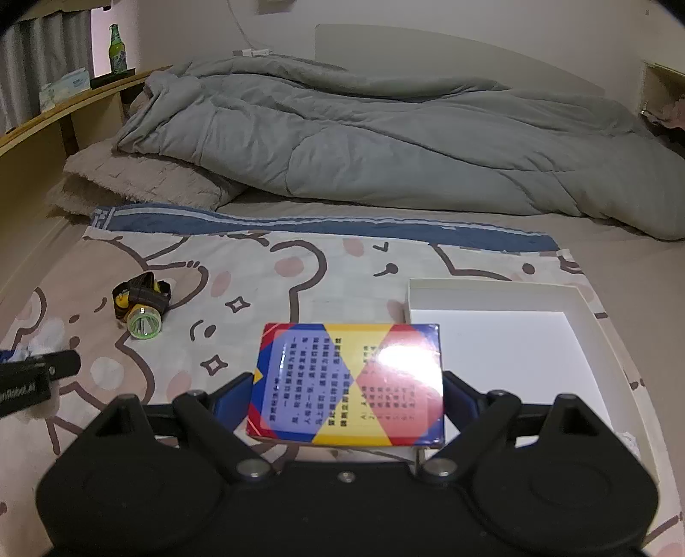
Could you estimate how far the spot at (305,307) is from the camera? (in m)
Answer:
0.42
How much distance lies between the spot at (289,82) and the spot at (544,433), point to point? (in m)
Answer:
0.92
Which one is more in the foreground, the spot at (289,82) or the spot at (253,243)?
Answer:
spot at (253,243)
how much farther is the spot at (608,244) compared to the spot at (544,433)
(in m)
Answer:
0.53
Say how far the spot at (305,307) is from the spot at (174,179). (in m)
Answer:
0.42
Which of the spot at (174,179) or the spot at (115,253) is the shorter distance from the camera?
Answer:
spot at (115,253)
